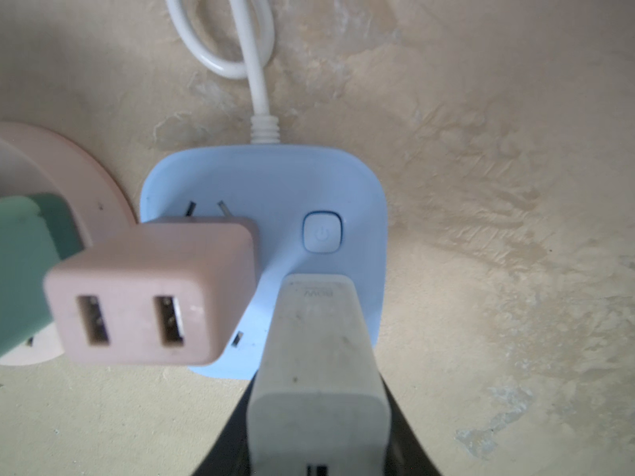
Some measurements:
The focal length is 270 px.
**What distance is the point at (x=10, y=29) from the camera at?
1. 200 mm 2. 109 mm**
2

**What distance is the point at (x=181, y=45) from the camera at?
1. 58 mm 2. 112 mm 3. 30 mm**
2

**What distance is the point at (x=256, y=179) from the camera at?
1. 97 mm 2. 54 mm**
1

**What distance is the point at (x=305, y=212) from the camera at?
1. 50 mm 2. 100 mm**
2

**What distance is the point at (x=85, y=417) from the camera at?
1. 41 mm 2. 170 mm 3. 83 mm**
2

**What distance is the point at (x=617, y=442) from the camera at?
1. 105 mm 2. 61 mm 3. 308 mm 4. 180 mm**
4

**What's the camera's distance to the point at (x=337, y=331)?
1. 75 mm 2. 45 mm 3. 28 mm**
1

